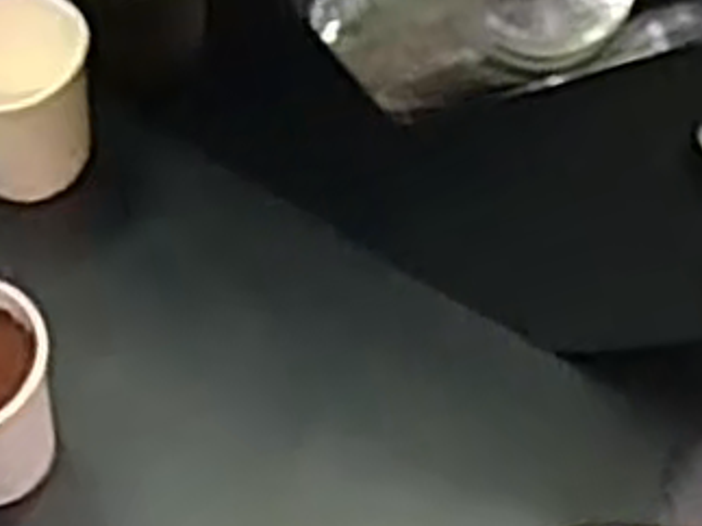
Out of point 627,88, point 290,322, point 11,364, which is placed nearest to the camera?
point 11,364

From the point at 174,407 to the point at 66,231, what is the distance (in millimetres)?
98

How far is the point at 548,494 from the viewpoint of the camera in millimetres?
624

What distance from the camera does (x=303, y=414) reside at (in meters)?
0.655

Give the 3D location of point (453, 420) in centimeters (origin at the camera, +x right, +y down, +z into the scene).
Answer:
(4.1, 6.3, 64.2)

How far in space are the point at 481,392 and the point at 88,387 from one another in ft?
0.553

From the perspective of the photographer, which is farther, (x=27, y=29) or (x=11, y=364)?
(x=27, y=29)

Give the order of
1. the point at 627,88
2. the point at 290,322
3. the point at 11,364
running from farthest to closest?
the point at 627,88, the point at 290,322, the point at 11,364

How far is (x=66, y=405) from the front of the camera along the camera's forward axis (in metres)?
0.674

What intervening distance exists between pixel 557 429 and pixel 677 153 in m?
0.166

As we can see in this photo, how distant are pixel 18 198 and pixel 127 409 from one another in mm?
109

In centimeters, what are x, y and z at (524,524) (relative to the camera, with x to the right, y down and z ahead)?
(6.6, 10.0, 61.5)

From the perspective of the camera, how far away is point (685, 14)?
1.814ft

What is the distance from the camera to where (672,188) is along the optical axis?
74.4 centimetres

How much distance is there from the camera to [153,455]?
0.660m

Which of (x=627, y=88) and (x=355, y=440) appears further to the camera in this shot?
(x=627, y=88)

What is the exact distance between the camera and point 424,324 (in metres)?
0.653

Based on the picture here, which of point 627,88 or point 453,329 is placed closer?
point 453,329

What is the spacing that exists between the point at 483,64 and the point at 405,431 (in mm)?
160

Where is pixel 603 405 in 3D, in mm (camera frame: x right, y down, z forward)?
(102, 57, 650)

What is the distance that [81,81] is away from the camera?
70.8cm

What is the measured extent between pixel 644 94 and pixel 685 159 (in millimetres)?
35

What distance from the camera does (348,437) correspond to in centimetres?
64.8
